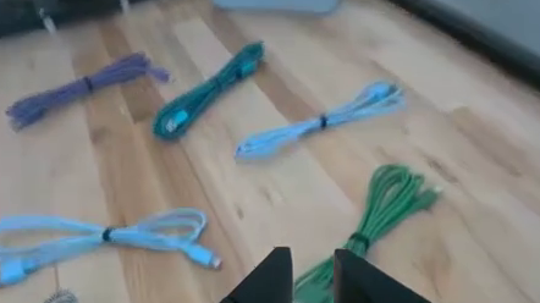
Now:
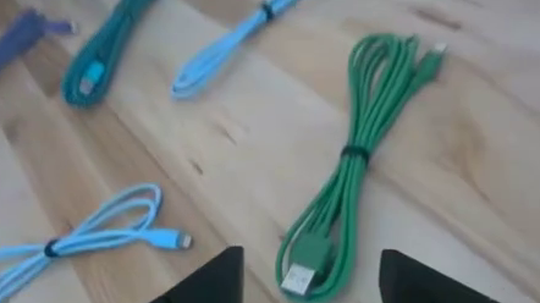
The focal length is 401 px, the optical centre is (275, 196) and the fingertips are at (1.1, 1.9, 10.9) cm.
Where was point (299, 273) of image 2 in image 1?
out of view
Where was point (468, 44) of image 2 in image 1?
[457, 194]
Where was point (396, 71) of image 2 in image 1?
[403, 194]
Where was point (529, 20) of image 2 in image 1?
[502, 192]
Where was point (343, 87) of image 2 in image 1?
[363, 192]
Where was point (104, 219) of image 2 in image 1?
[156, 225]
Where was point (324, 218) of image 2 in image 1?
[326, 277]
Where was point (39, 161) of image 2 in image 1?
[113, 166]
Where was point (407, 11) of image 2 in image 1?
[421, 157]
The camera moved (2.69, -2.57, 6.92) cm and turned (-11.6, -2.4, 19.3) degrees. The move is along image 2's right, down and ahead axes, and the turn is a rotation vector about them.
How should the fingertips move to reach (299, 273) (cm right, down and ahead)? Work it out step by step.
In image 1: out of view, so can't triangulate
Depth: about 18.1 cm
Right of the camera = (x - centre x) * depth / focal length = (299 - 275) * 18.1 / 401 = 1.1 cm
Down from the camera = (y - centre y) * depth / focal length = (273 - 196) * 18.1 / 401 = 3.5 cm
Offset = (right, down, depth) - fingertips = (1.1, 3.5, 18.1) - (1.1, 1.9, 10.9) = (0.0, 1.6, 7.2) cm
Between the fingers? no
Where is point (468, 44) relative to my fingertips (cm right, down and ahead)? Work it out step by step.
In image 1: (457, 194)
Lens distortion: small
Corrected for the turn = (457, 194) rotated by (11.6, 2.4, -19.3) degrees = (459, 45)
Shift in x = 459 - 468 = -9 px, too small to triangulate
Depth: about 22.0 cm
Right of the camera = (x - centre x) * depth / focal length = (468 - 275) * 22.0 / 401 = 10.6 cm
Down from the camera = (y - centre y) * depth / focal length = (44 - 196) * 22.0 / 401 = -8.3 cm
Offset = (right, down, depth) - fingertips = (10.6, -8.3, 22.0) - (1.1, 1.9, 10.9) = (9.5, -10.2, 11.1) cm
Between the fingers? no
